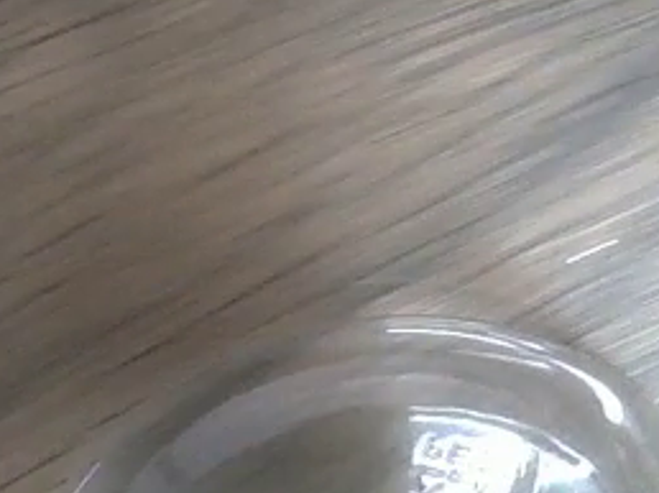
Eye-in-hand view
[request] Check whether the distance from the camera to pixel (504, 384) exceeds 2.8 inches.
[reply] yes
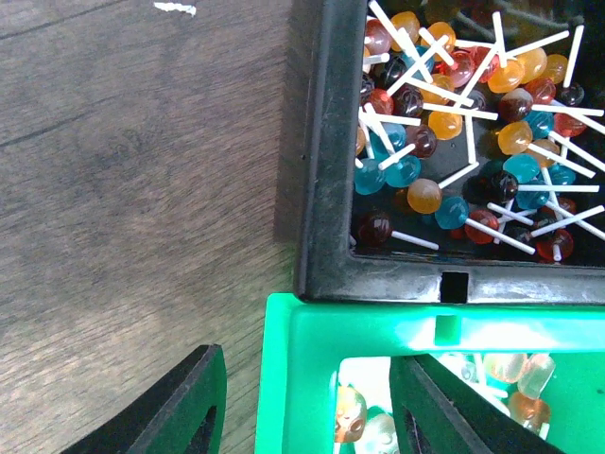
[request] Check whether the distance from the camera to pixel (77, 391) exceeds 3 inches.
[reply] yes
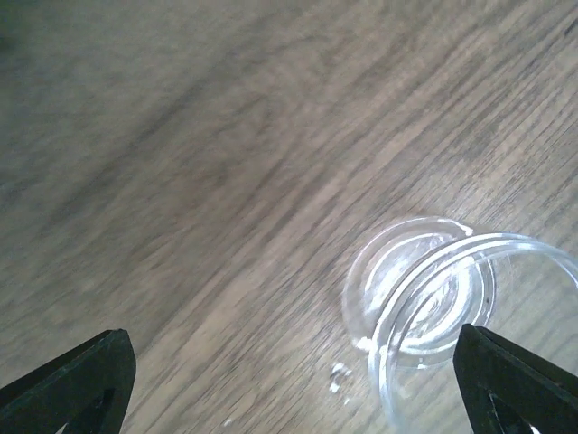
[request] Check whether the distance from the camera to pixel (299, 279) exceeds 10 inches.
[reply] no
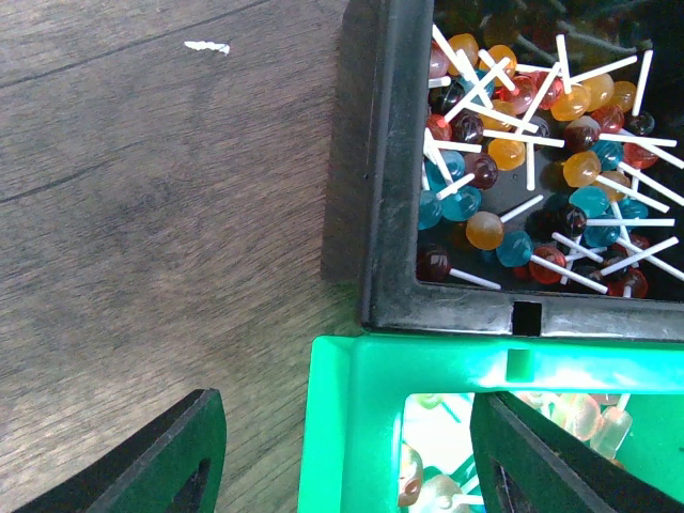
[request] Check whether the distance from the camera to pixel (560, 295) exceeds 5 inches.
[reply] no
